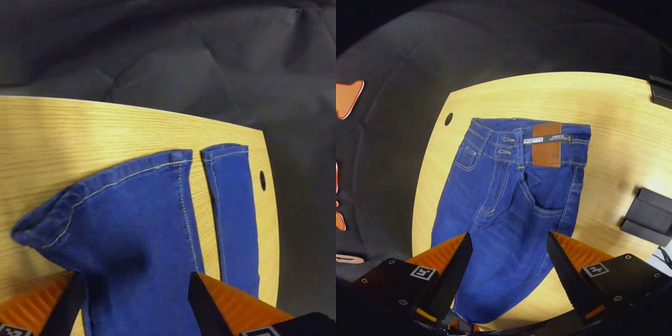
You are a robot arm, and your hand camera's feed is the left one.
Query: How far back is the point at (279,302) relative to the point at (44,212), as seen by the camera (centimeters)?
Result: 60.0 centimeters.
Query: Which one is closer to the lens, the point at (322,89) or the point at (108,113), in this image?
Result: The point at (108,113).
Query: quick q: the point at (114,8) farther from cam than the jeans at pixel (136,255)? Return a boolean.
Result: True
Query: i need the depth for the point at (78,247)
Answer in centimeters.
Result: 14.0 centimeters.
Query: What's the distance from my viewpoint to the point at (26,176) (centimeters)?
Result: 12.9 centimeters.
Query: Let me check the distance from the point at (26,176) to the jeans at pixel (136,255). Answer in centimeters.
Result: 11.6 centimeters.
